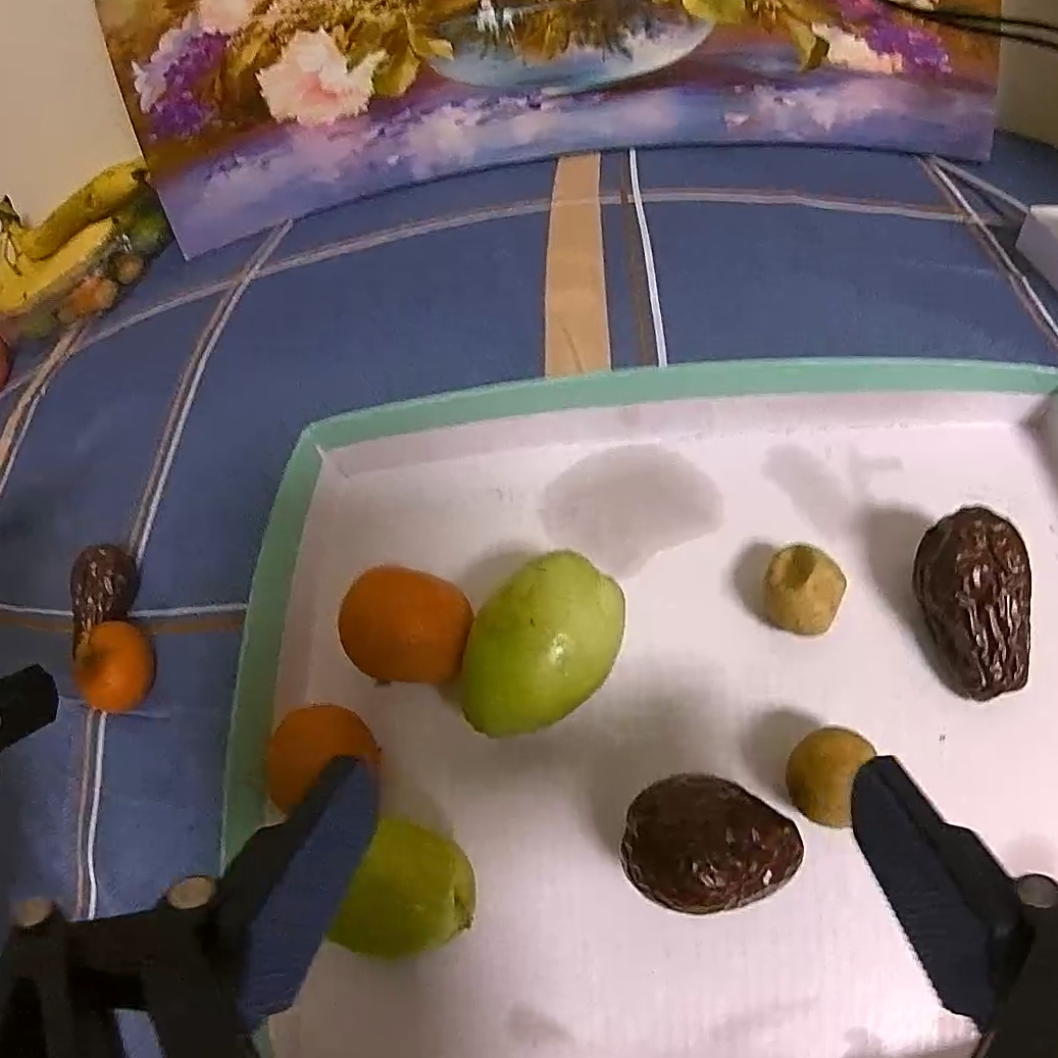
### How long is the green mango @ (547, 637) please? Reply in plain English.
Somewhere around 5.2 cm.

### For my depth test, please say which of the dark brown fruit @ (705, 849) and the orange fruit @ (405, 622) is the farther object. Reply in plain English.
The more distant is the orange fruit.

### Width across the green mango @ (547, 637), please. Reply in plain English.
About 3.6 cm across.

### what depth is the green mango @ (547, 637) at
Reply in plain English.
I'd say 15.2 cm.

